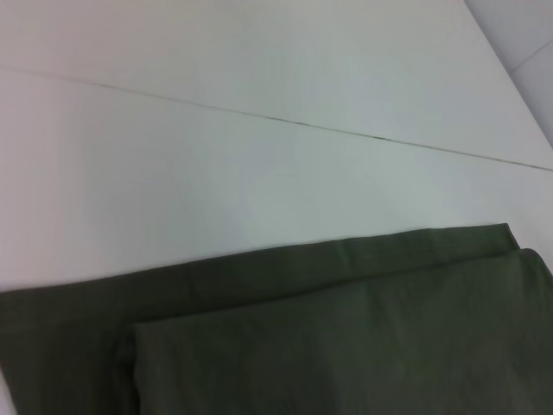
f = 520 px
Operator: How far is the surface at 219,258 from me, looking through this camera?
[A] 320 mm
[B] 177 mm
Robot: [A]
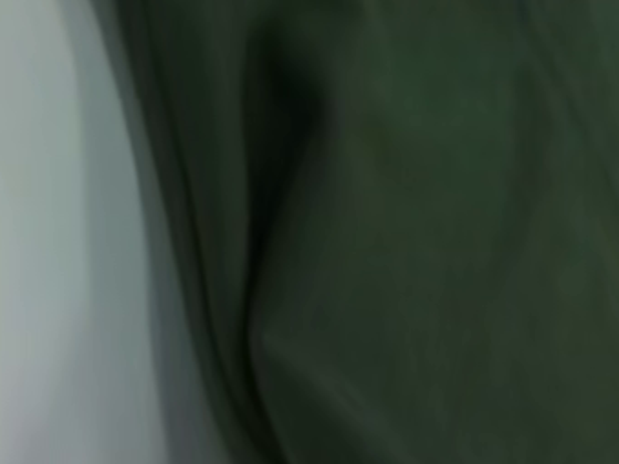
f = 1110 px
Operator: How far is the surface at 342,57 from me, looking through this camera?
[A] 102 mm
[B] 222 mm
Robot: [B]
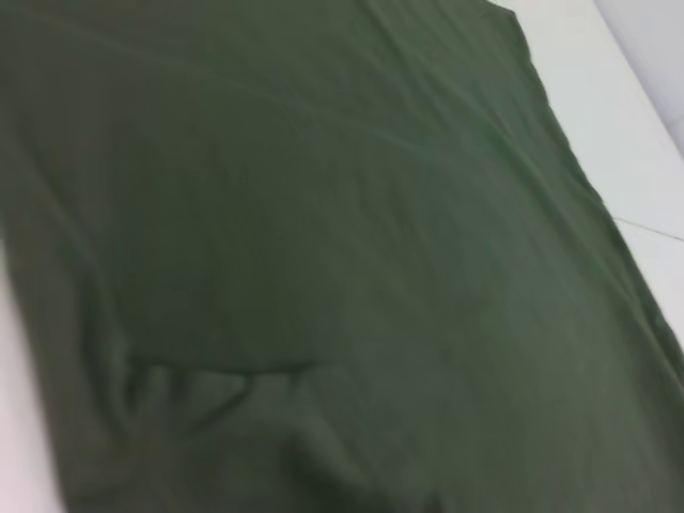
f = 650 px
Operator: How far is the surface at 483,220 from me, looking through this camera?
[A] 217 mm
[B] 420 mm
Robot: [B]
